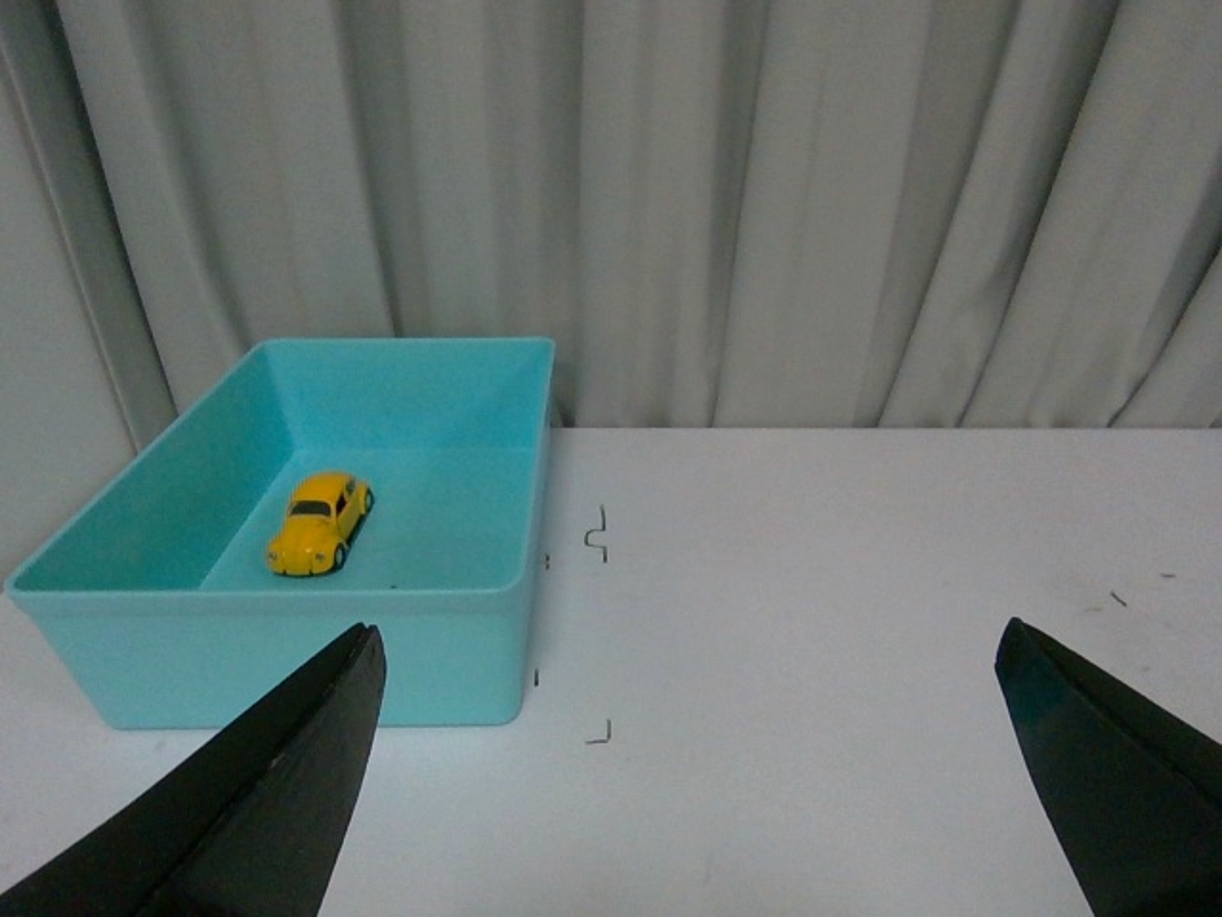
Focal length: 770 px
Verify: width of the yellow beetle toy > 8 cm? True or false?
false

Can you see whether the turquoise bin or the yellow beetle toy is farther from the camera?
the yellow beetle toy

What is the true length of the yellow beetle toy, not its size in pixels? Round it.
approximately 8 cm

